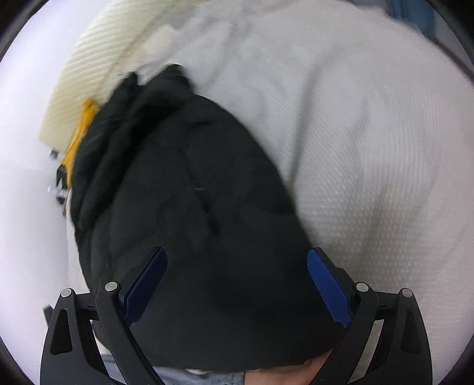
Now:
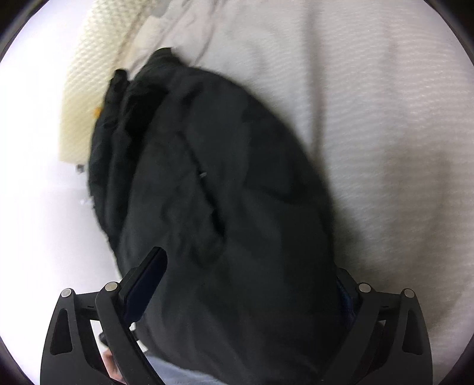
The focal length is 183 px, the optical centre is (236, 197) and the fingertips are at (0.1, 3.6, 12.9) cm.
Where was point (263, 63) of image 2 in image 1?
[263, 112]
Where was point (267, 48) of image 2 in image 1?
[270, 101]
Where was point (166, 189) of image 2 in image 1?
[161, 194]
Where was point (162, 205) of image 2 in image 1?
[154, 208]
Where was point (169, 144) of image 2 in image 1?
[168, 156]
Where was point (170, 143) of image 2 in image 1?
[169, 156]
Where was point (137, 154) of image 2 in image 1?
[129, 157]
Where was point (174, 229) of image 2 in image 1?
[167, 230]
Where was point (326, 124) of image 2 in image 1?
[300, 170]
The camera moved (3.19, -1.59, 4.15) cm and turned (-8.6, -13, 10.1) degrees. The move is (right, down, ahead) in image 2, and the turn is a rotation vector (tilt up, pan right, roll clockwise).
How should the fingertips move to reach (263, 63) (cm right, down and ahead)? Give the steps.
Same point in image 1: (263, 112)
Lens distortion: too large to triangulate
Estimated depth ≈ 14.3 cm
Right of the camera ≈ 2.7 cm
Down from the camera ≈ -13.2 cm
From the fingertips = (right, down, depth) - fingertips = (2.7, -13.2, 14.3) - (0.1, 3.6, 12.9) = (2.6, -16.8, 1.4) cm
Is that point where the fingertips would close? no
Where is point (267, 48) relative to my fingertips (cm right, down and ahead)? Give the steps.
Same point in image 1: (270, 101)
Lens distortion: too large to triangulate
Estimated depth ≈ 13.9 cm
Right of the camera ≈ 3.3 cm
Down from the camera ≈ -15.3 cm
From the fingertips = (right, down, depth) - fingertips = (3.3, -15.3, 13.9) - (0.1, 3.6, 12.9) = (3.2, -18.9, 1.0) cm
Is that point where the fingertips would close? no
